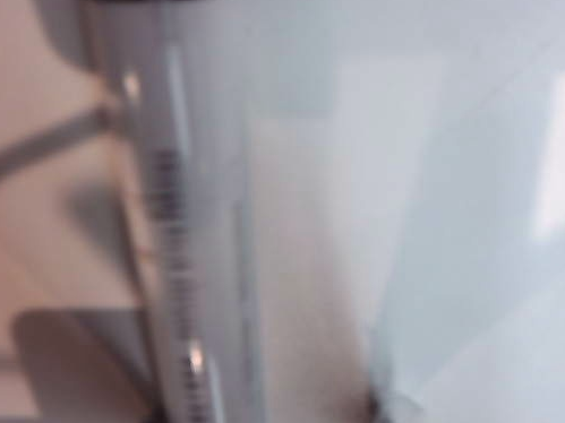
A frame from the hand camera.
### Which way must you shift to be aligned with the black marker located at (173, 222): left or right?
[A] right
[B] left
B

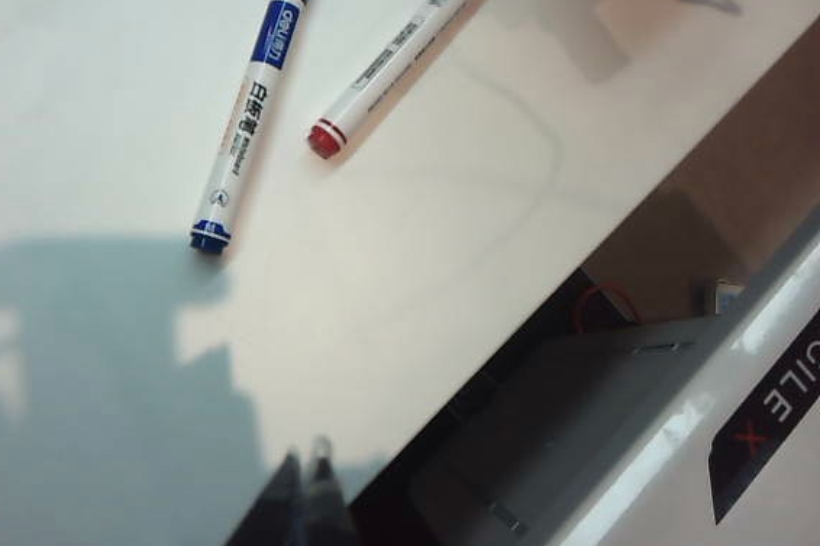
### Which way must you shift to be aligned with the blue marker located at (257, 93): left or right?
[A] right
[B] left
B

